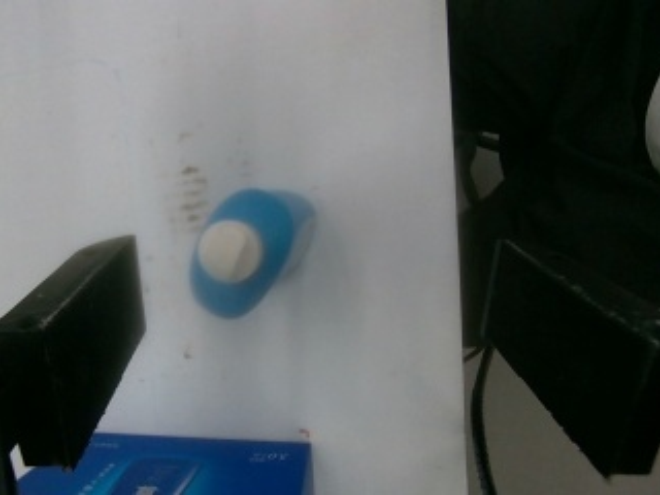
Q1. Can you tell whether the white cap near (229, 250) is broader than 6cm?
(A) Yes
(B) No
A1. (B) No

